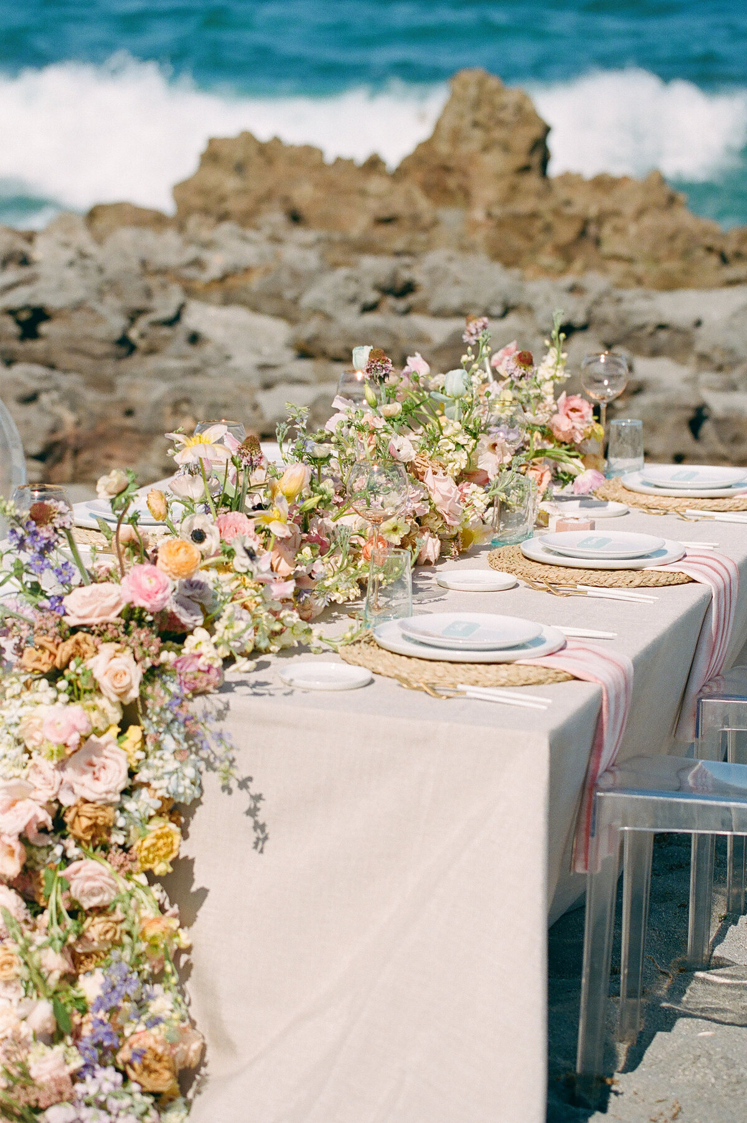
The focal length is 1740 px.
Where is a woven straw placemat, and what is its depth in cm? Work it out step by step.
Position in the image: (442, 668)
Edge pixels: (342, 657), (566, 681)
Size in the image = √((566 − 342)² + (681 − 657)²) = 225 px
True size ≈ 32.7 cm
Depth = focal length × true size / size in the image = 1740 × 32.7 / 225 = 252.9 cm
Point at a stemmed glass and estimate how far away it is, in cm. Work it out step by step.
Position in the image: (604, 381)
Edge pixels: (602, 451), (606, 352)
Size in the image = √((606 − 602)² + (451 − 352)²) = 99 px
True size ≈ 22.9 cm
Depth = focal length × true size / size in the image = 1740 × 22.9 / 99 = 402.5 cm
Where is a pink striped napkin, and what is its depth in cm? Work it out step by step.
Position in the image: (606, 724)
Edge pixels: (583, 873), (597, 648)
Size in the image = √((597 − 583)² + (873 − 648)²) = 225 px
True size ≈ 33.2 cm
Depth = focal length × true size / size in the image = 1740 × 33.2 / 225 = 256.7 cm
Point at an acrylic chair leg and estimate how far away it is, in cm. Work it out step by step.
Position in the image: (597, 965)
Edge pixels: (587, 1077), (617, 836)
Size in the image = √((617 − 587)² + (1077 − 836)²) = 243 px
True size ≈ 36.6 cm
Depth = focal length × true size / size in the image = 1740 × 36.6 / 243 = 262.1 cm
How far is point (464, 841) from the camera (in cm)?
232.1
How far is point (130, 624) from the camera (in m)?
2.47
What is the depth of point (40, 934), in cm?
241.4
